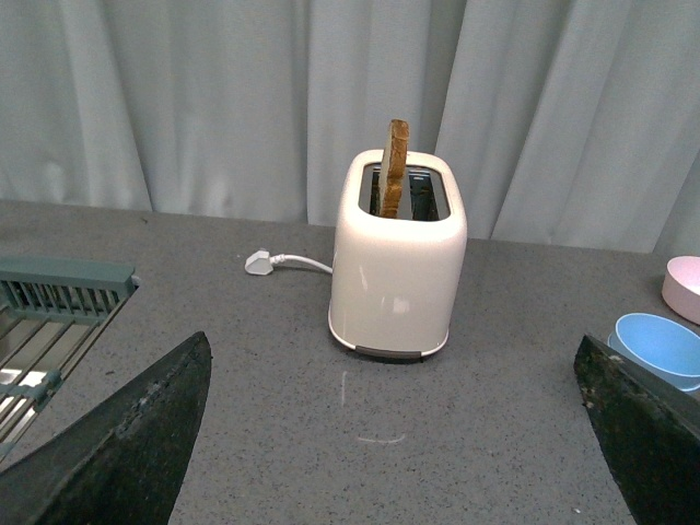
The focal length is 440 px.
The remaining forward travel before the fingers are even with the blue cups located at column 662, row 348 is 0.25 m.
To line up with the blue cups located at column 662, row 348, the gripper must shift right.
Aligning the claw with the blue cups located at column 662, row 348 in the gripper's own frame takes 0.30 m to the right and 0.21 m down.
